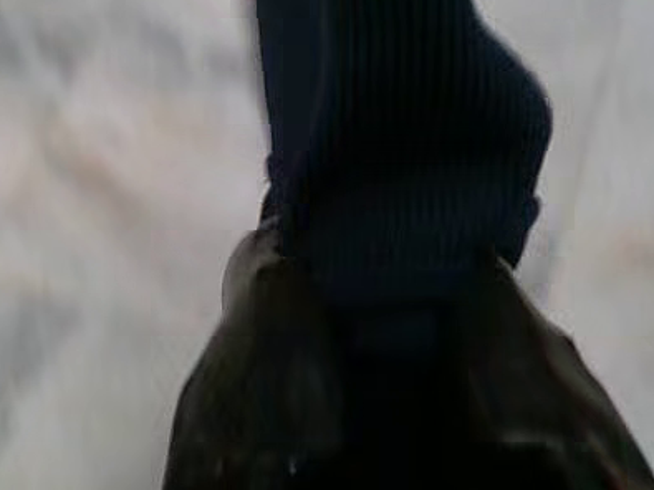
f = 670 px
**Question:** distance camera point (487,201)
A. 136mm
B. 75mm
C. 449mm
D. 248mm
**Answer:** B

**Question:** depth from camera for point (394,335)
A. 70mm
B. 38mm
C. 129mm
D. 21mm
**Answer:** A

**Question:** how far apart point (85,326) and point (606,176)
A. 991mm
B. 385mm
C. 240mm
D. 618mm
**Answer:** D

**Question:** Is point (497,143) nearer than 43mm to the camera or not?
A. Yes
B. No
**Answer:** B

